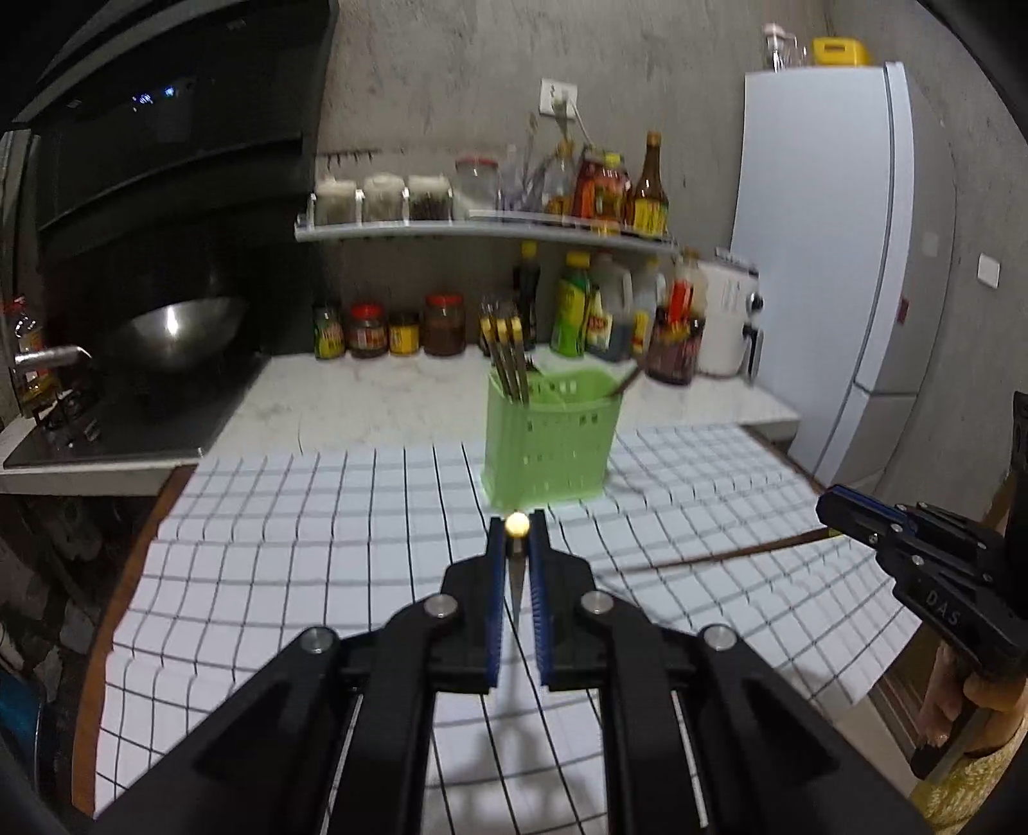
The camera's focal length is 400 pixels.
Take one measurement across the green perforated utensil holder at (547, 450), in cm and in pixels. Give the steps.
True size ≈ 14.8 cm
Opposite edges: (551, 374), (551, 501)
Size in pixels = 501 - 374 = 127 px
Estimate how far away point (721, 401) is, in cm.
76.6
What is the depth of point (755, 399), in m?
0.810
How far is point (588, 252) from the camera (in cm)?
82.1
